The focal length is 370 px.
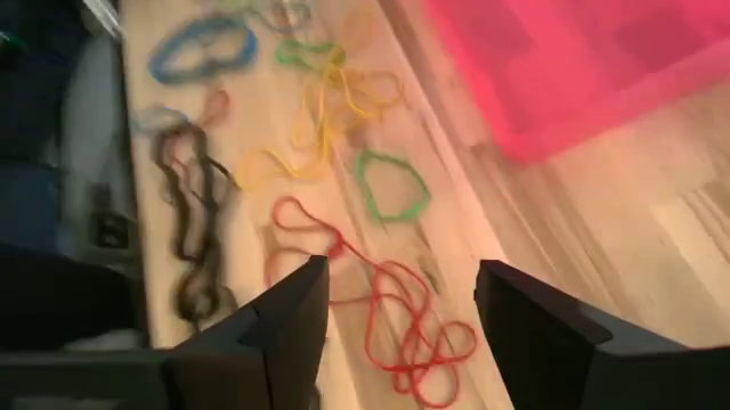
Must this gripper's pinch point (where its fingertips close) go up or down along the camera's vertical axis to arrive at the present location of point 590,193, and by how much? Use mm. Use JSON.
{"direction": "up", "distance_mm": 27}

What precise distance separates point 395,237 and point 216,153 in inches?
8.16

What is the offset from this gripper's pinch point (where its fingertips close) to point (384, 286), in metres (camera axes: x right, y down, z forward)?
(-0.002, 0.039, 0.156)

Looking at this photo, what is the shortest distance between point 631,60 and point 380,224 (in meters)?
0.20

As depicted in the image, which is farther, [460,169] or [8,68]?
[8,68]

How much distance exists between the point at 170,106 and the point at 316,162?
21.2 cm

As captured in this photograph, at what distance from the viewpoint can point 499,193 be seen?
0.25 m

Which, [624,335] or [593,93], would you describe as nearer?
[624,335]

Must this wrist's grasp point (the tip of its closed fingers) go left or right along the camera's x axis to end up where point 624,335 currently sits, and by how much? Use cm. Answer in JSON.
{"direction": "right", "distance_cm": 3.1}

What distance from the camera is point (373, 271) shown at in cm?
27.1

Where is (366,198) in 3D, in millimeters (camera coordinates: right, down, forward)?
(-5, -6, 288)

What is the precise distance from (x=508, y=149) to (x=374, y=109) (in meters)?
0.11

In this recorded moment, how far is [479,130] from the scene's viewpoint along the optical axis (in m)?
0.27

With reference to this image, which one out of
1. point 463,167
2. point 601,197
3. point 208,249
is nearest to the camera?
point 601,197

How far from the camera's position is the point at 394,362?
24.9 cm

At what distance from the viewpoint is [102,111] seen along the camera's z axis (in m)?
0.45

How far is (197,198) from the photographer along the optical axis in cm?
35.6

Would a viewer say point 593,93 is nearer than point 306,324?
No

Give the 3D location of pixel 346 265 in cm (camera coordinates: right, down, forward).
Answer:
(-2.0, 4.5, 28.0)

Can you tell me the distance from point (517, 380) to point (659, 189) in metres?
0.20

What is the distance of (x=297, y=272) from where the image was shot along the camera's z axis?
9.4cm

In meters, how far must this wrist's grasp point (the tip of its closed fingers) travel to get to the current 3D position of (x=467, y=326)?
0.15

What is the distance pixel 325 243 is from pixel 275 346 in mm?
230

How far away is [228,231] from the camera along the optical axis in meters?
0.33

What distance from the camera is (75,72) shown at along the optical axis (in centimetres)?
50.0

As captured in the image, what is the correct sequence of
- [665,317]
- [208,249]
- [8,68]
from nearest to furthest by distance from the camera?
1. [665,317]
2. [208,249]
3. [8,68]

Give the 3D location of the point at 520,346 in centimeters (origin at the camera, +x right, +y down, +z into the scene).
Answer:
(3.2, 3.1, 8.0)
